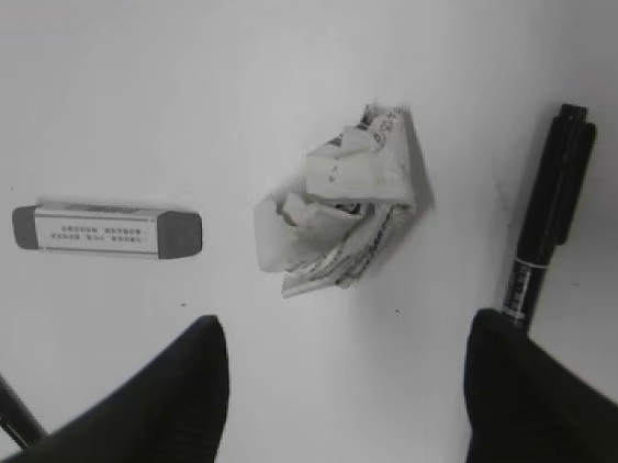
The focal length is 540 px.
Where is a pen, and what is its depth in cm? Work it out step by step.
Pixel: (572, 136)
Opposite edges: (527, 211), (570, 223)
Apparent size = sqrt((570 - 527)^2 + (223 - 211)^2) = 45 px
Actual size ≈ 1.3 cm
Distance from the camera = focal length * actual size / apparent size = 540 * 1.3 / 45 = 15.6 cm
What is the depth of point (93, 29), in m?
0.180
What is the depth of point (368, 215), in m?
0.165
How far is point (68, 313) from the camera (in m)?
0.210
